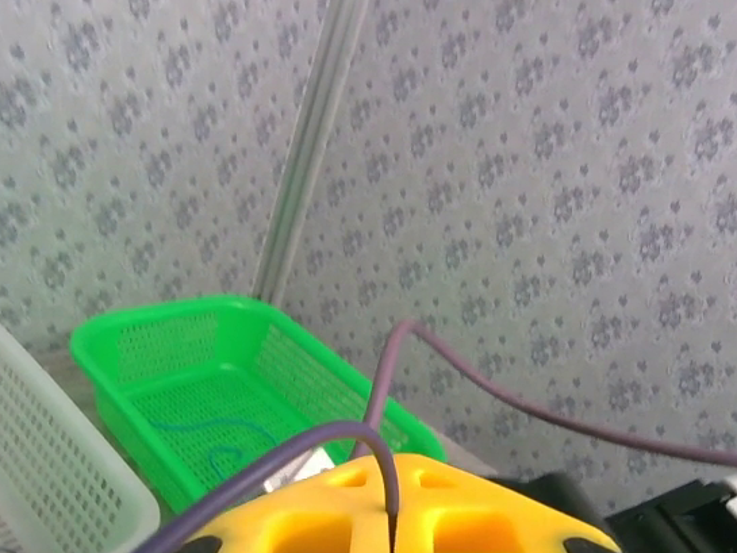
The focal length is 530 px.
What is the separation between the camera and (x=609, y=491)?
0.705 m

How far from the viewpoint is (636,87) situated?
0.623 meters

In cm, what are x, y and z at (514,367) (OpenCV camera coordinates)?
(21.1, 13.1, 75.7)

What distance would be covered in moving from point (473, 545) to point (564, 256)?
675 millimetres

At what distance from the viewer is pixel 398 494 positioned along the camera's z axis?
72 mm

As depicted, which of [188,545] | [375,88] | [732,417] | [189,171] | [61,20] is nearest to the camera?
[188,545]

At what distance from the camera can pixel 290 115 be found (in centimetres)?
83.9

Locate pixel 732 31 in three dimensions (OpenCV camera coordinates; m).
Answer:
(0.396, -0.267, 0.564)

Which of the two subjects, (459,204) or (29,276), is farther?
(459,204)

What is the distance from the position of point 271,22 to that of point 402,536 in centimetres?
77.3

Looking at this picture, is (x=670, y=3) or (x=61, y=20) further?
(x=670, y=3)

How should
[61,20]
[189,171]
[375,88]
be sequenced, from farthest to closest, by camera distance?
1. [375,88]
2. [189,171]
3. [61,20]

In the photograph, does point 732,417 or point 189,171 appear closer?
point 732,417

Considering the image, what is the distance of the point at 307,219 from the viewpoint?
3.025 feet

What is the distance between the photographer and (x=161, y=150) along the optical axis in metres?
0.684

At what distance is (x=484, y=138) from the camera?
73.3cm

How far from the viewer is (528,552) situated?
0.060m

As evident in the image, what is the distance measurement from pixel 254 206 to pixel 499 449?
0.541 m

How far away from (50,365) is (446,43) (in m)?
0.659

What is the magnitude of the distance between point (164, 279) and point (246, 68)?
323 millimetres

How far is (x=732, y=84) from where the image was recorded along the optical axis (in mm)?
571

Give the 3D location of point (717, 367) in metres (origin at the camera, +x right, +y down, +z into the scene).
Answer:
(0.419, 0.109, 0.618)

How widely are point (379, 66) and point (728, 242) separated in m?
0.528
